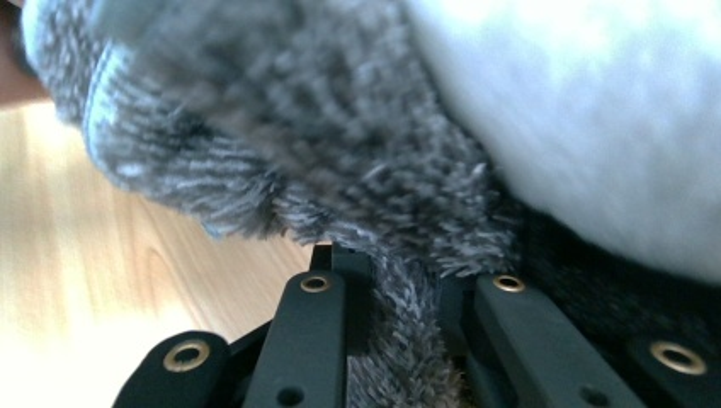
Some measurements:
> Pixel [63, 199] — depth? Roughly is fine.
about 9 in
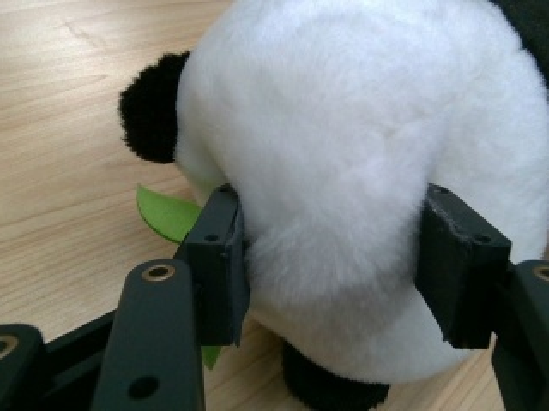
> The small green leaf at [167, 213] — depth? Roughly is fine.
about 6 in
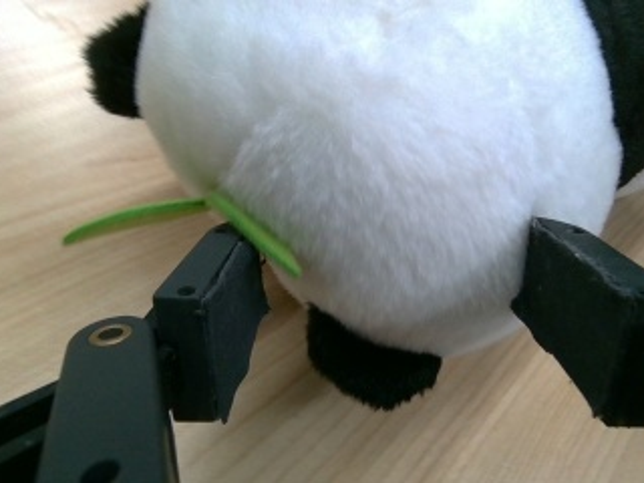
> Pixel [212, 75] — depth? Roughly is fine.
about 4 in
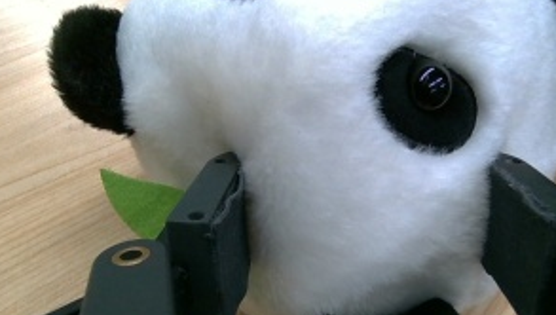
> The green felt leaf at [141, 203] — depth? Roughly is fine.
about 6 in
